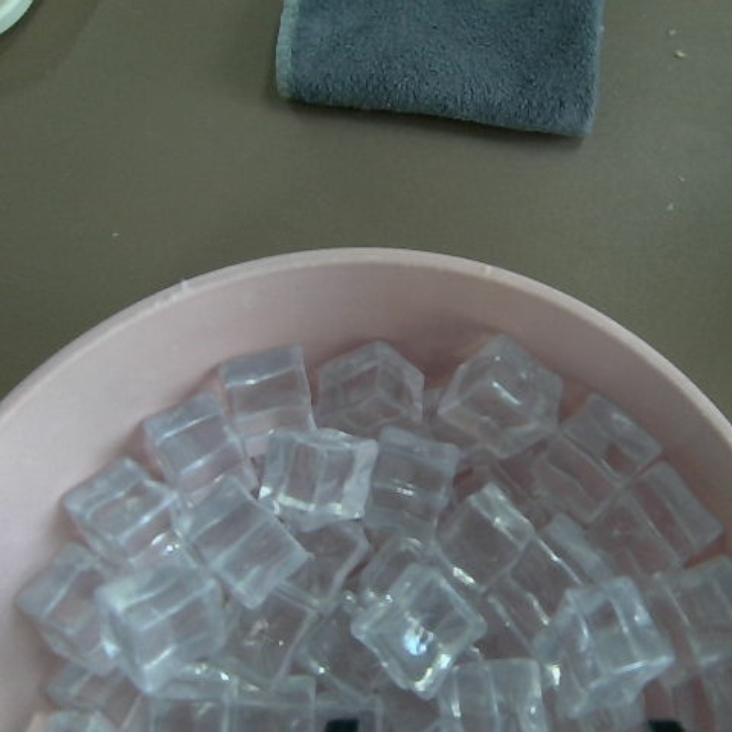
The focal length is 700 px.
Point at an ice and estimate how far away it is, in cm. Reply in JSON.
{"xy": [319, 471], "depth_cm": 18.7}
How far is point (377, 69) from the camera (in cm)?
26.4
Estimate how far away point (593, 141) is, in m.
0.280
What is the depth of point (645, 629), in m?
0.173
